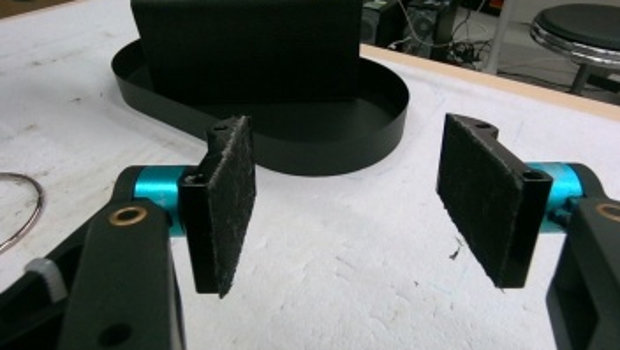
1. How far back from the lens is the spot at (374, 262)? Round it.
9 in
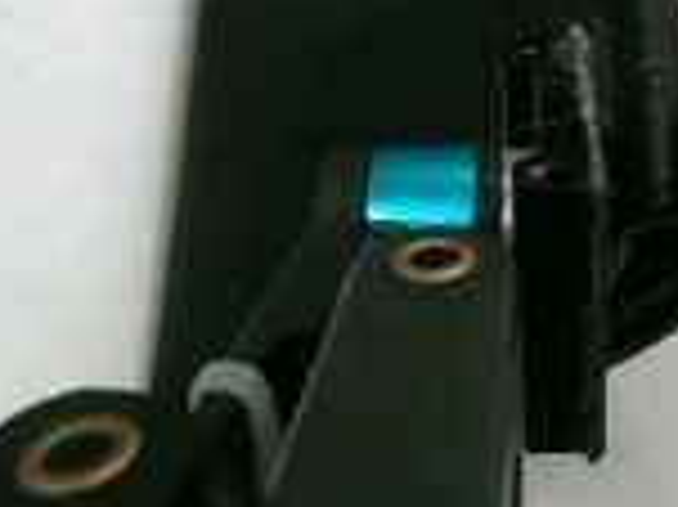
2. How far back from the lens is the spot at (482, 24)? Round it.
5 in
